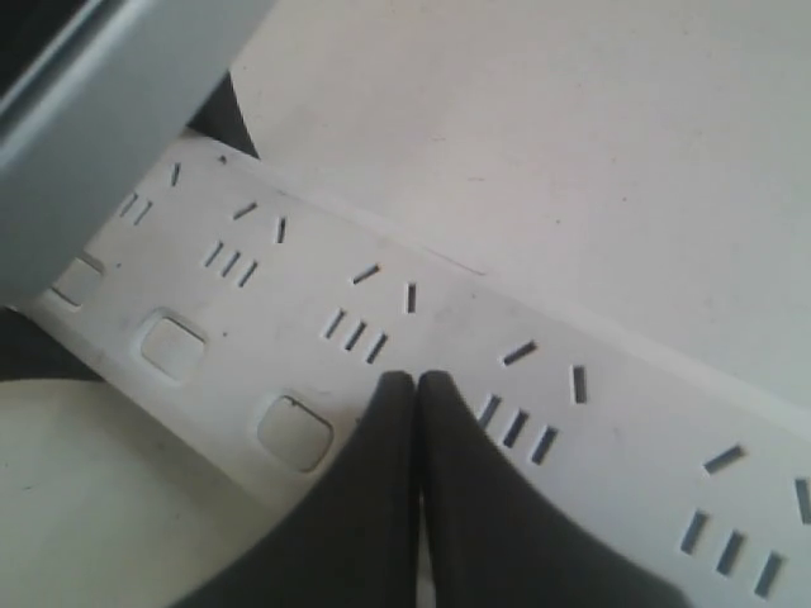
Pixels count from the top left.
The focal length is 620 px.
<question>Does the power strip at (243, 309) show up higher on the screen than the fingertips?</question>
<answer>yes</answer>
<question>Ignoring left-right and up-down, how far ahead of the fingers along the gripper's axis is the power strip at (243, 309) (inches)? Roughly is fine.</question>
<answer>1 in</answer>
